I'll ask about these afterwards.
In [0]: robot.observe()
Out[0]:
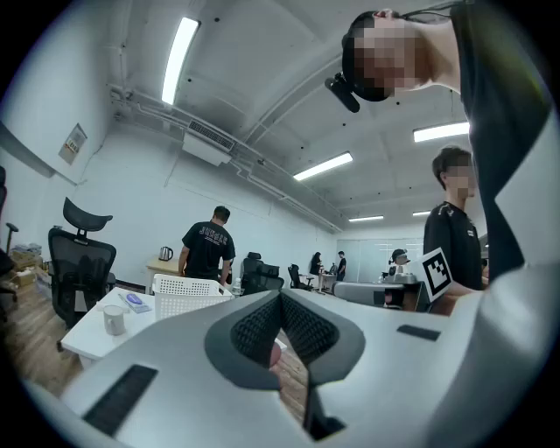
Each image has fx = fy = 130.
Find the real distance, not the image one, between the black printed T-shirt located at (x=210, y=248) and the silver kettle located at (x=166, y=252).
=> Approx. 1.24 metres.
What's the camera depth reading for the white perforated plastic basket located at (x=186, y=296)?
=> Approx. 0.44 metres.
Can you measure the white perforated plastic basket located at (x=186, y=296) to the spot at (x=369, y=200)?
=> Approx. 5.56 metres.
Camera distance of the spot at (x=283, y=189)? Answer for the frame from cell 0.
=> Approx. 3.84 metres.
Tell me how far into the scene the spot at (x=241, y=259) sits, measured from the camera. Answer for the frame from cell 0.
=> Approx. 3.13 metres.
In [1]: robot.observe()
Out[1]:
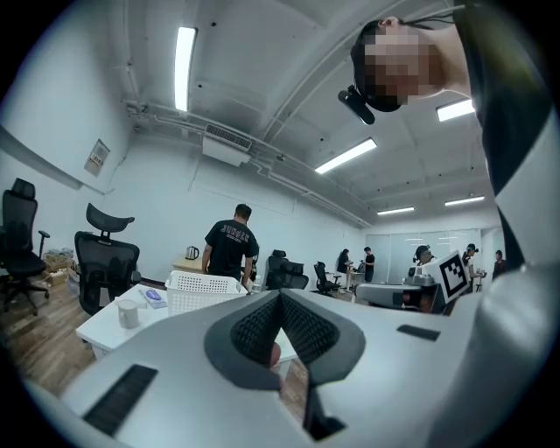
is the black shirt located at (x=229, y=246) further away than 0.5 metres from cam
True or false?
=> True.
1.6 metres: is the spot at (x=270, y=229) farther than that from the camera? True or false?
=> True.
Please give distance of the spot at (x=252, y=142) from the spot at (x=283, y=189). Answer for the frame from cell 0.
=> Approx. 1.58 metres.
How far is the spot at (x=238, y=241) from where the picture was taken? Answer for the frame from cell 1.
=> Approx. 1.31 metres.
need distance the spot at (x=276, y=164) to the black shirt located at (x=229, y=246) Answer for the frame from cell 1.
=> Approx. 2.60 metres.
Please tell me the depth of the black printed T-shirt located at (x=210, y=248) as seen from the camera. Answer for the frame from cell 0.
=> Approx. 1.24 metres.
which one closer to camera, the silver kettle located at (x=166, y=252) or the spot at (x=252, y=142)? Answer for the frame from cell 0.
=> The silver kettle located at (x=166, y=252).
